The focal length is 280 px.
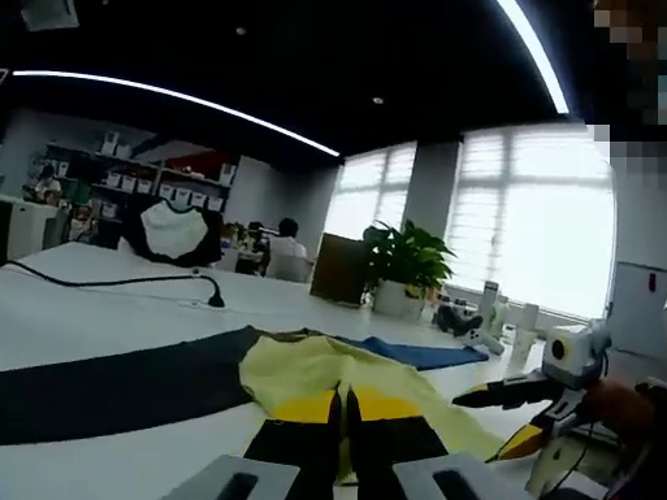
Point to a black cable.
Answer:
[118,282]

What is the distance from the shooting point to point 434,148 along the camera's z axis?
3008 mm

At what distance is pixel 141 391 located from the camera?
0.179 metres

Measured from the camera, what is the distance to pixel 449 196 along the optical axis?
2.719m

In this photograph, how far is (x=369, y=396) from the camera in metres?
0.092

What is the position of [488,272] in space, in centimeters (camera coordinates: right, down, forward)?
(143.4, 18.6, 224.8)

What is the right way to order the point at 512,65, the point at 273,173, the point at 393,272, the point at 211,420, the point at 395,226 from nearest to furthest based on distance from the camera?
the point at 211,420
the point at 393,272
the point at 512,65
the point at 395,226
the point at 273,173

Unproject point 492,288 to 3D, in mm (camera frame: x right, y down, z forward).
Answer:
(653, 152, 985)

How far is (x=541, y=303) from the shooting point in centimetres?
176.8

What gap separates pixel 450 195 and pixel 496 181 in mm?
538

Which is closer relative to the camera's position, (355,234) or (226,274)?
(226,274)

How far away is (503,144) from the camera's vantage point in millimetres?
2297

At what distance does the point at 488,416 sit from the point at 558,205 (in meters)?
2.376

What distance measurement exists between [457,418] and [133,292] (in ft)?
1.977

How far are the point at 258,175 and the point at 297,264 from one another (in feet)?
10.543

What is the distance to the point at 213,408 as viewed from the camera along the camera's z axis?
200mm

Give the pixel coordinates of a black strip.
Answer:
[91,396]

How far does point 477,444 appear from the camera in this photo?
0.661 ft

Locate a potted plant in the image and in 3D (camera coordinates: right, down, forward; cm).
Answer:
[411,265], at (28.0, 5.4, 95.7)

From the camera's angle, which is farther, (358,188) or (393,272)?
(358,188)

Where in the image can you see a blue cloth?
(428,350)
